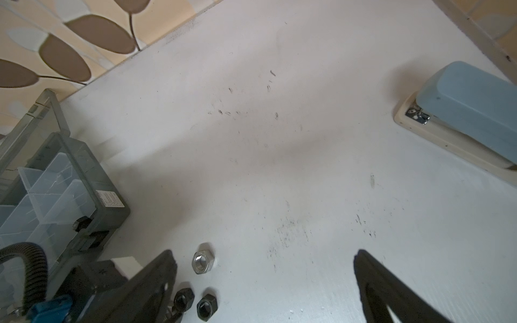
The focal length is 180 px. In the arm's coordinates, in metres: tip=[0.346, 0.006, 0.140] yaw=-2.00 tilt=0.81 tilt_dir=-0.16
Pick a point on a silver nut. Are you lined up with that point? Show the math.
Silver nut: at (203, 258)
Going straight down, the gripper lands at: (293, 238)
Gap right in the image ≈ -0.118 m
Gap up in the image ≈ -0.025 m
Image right, in the arm's axes = (cos(yaw), sin(yaw)) = (cos(-2.00), sin(-2.00)) = (-0.416, -0.909)
Image up, in the arm's axes = (-sin(yaw), cos(yaw)) = (0.909, -0.416)
Move = gap right × image right + gap up × image up = -0.118 × (-0.416, -0.909) + (-0.025) × (0.909, -0.416) = (0.026, 0.118) m
Goal = tip + move = (0.346, 0.006) + (0.026, 0.118) = (0.372, 0.124) m
Distance to move = √(0.026² + 0.118²) = 0.121 m
Lined up (within 0.02 m)? 0.121 ≥ 0.02, so no
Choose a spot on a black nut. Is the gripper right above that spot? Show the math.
Black nut: at (184, 297)
Going straight down, the gripper lands at: (293, 238)
Gap right in the image ≈ -0.138 m
Gap up in the image ≈ -0.068 m
Image right, in the arm's axes = (cos(yaw), sin(yaw)) = (cos(-2.00), sin(-2.00)) = (-0.416, -0.909)
Image up, in the arm's axes = (-sin(yaw), cos(yaw)) = (0.909, -0.416)
Move = gap right × image right + gap up × image up = -0.138 × (-0.416, -0.909) + (-0.068) × (0.909, -0.416) = (-0.004, 0.154) m
Goal = tip + move = (0.346, 0.006) + (-0.004, 0.154) = (0.342, 0.160) m
Distance to move = √((-0.004)² + 0.154²) = 0.154 m
Lined up (within 0.02 m)? 0.154 ≥ 0.02, so no
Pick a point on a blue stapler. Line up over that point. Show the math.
Blue stapler: at (460, 111)
Going straight down, the gripper lands at: (293, 238)
Gap right in the image ≈ 0.150 m
Gap up in the image ≈ 0.100 m
Image right, in the arm's axes = (cos(yaw), sin(yaw)) = (cos(-2.00), sin(-2.00)) = (-0.416, -0.909)
Image up, in the arm's axes = (-sin(yaw), cos(yaw)) = (0.909, -0.416)
Move = gap right × image right + gap up × image up = 0.150 × (-0.416, -0.909) + 0.100 × (0.909, -0.416) = (0.029, -0.178) m
Goal = tip + move = (0.346, 0.006) + (0.029, -0.178) = (0.375, -0.172) m
Distance to move = √(0.029² + (-0.178)²) = 0.180 m
Lined up to begin with (within 0.02 m)? 0.180 ≥ 0.02, so no
